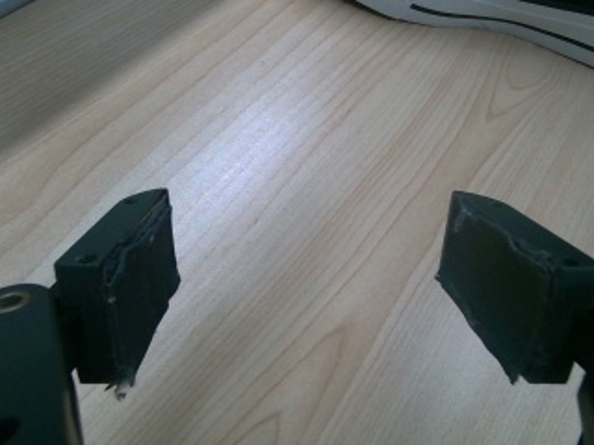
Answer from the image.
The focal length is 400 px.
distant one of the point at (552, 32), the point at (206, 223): The point at (552, 32).
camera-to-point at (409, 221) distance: 18.1 centimeters.
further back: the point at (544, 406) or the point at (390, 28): The point at (390, 28).
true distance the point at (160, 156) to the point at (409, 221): 11.2 centimeters.
